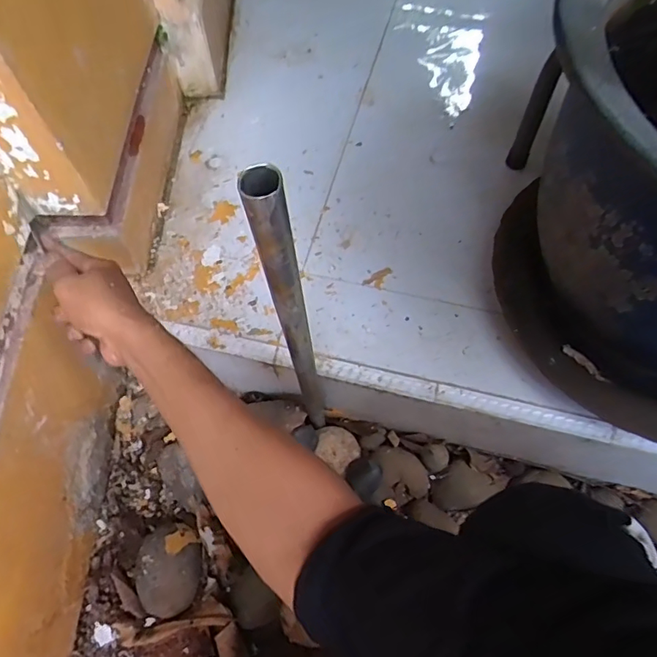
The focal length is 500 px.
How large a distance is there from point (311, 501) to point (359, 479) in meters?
0.32

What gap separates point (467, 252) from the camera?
0.65 m

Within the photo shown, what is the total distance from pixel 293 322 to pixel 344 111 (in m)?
0.55

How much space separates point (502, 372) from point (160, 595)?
1.607 ft

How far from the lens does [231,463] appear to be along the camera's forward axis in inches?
15.27

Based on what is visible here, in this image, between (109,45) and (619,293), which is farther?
(109,45)

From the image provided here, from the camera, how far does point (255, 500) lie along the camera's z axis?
382 millimetres

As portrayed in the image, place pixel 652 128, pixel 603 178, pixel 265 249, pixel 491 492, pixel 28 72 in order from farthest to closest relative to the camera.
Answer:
pixel 491 492 → pixel 28 72 → pixel 603 178 → pixel 652 128 → pixel 265 249

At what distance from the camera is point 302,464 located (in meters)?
0.38

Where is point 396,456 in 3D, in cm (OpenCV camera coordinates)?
(9.7, 18.3, 71.4)

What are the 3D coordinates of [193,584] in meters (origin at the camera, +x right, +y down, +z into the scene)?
(-0.167, 0.316, 0.620)

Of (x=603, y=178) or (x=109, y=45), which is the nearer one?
(x=603, y=178)

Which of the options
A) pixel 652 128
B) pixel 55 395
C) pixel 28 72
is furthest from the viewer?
pixel 55 395

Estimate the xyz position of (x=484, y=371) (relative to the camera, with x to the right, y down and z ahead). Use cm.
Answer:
(18.5, 5.1, 59.2)

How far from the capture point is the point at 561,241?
0.46m

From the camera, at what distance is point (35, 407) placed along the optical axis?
556mm

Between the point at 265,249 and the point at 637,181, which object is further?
the point at 637,181

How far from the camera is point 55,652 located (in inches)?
23.10

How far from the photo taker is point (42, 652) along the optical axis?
56.3 cm

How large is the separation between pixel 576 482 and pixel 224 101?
786 millimetres

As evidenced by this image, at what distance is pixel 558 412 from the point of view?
565mm

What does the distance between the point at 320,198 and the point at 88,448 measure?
0.46 m

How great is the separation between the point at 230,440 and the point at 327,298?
29.6 cm
